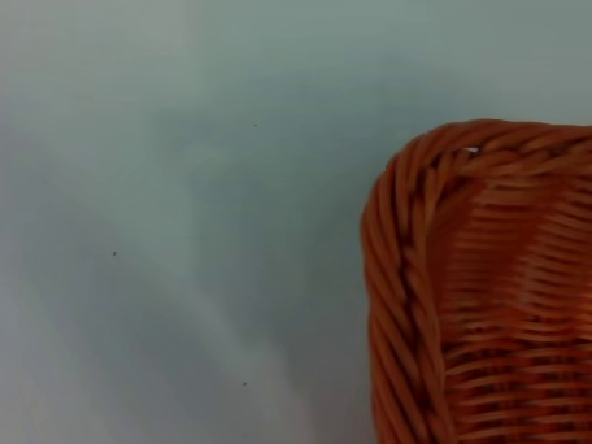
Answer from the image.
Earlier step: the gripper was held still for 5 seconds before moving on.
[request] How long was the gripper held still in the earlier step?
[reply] 5 seconds
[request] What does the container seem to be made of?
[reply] It seems to be made of woven wicker or a similar cane-like material.
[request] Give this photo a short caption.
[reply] Corner of a woven basket on a pale surface
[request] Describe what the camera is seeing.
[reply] A reddish-brown woven basket with a thick braided rim sits at the right, partly out of frame. The rest of the view is a plain pale surface with soft shadows and a few tiny dark specks.
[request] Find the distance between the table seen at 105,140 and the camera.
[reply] approx. 28.0 cm
